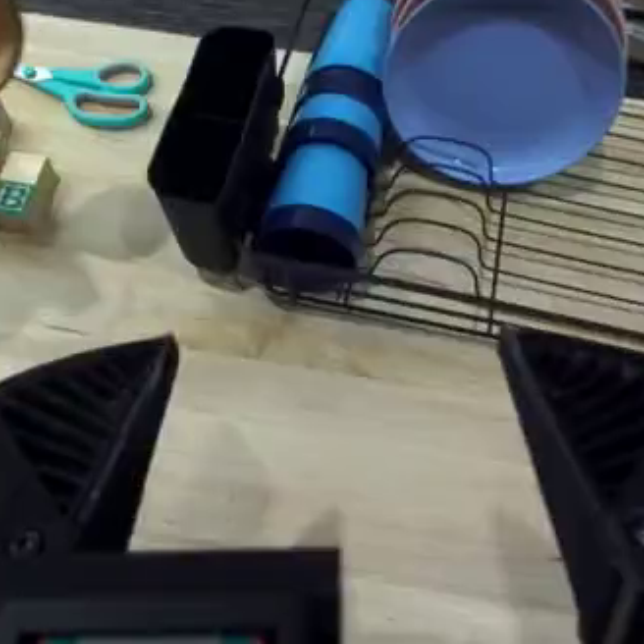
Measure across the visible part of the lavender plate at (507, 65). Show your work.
Physical size: about 17.3 cm
Edges: (385, 79), (625, 79)
Apparent size = 625 - 385 = 240 px
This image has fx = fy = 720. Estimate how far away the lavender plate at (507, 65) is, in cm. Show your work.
Distance = focal length * physical size / apparent size = 720 * 17.3 / 240 = 51.9 cm
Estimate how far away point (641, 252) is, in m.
0.591
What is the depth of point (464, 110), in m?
0.570
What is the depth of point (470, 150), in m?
0.586
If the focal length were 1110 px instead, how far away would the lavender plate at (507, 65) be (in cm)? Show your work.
Distance = focal length * physical size / apparent size = 1110 * 17.3 / 240 = 80.0 cm
